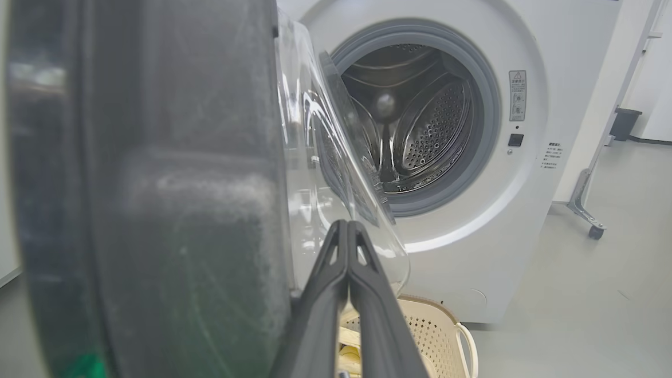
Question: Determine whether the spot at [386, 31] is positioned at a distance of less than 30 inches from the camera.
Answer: Yes.

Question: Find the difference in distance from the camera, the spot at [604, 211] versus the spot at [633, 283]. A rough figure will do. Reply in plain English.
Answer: About 18 inches.

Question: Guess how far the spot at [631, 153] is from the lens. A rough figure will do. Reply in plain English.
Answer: 90 inches or so.

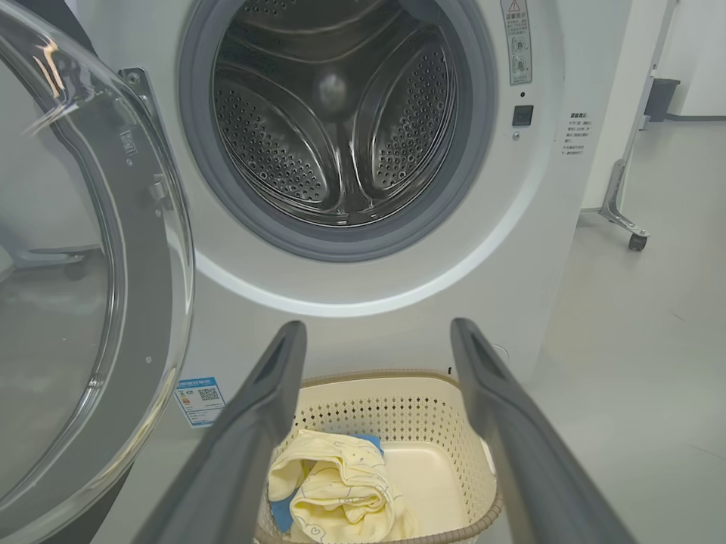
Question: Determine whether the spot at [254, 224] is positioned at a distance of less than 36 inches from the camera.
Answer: Yes.

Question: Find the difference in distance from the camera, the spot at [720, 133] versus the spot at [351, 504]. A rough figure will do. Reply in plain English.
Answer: About 86 inches.

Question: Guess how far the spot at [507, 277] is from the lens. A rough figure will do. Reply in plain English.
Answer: 20 inches or so.

